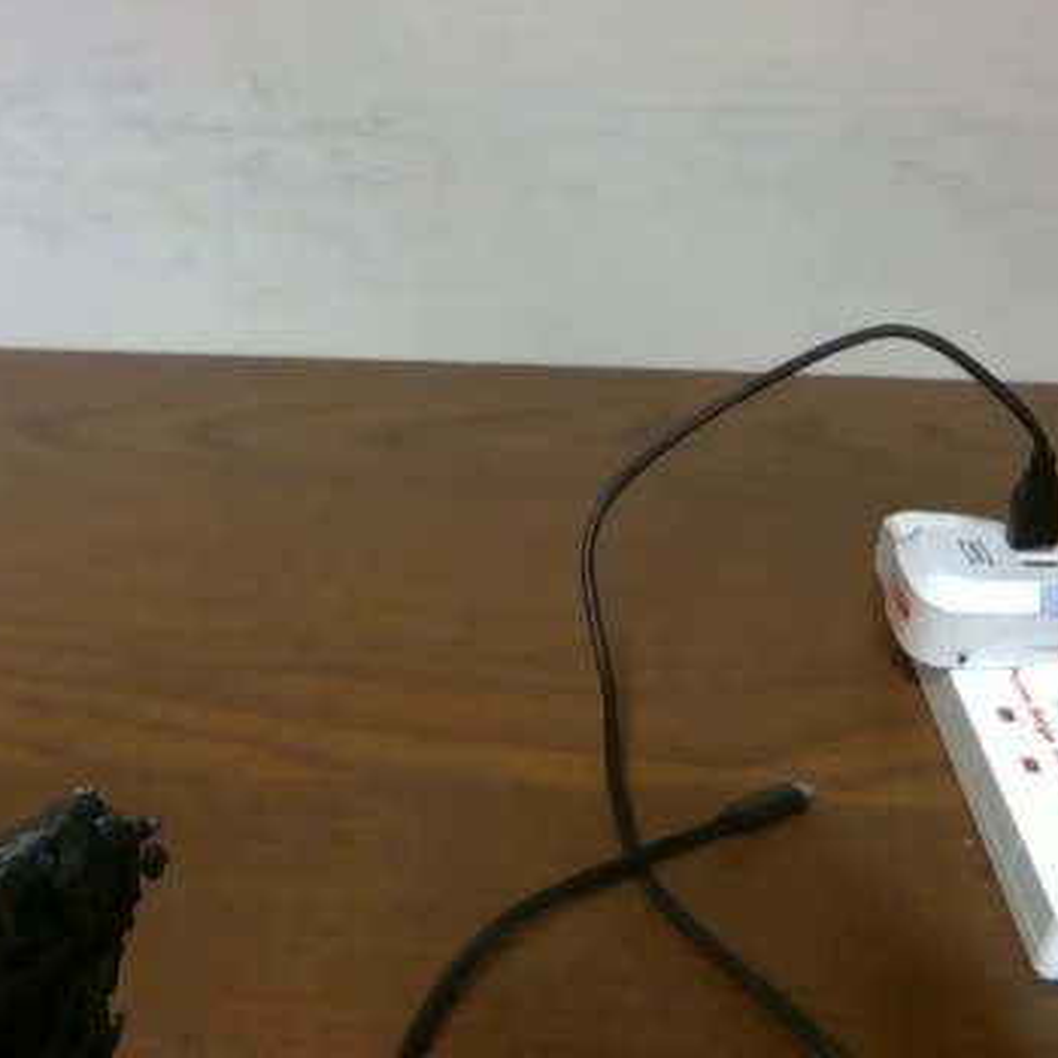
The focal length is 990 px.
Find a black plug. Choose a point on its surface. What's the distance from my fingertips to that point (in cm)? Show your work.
Where the fingertips would meet: at (585, 868), depth ≈ 9.5 cm
Black plug: at (1038, 492), depth ≈ 33.4 cm
Ahead = object depth - fingertip depth = 33.4 - 9.5 = 23.9 cm
Right of the fingertips ≈ 15.3 cm
Down from the fingertips ≈ -4.0 cm
Distance = √(ahead² + right² + down²) = √(23.9² + 15.3² + (-4.0)²) = 28.7 cm
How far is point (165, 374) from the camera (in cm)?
58.6
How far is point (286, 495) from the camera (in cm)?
47.1
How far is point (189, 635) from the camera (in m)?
0.380
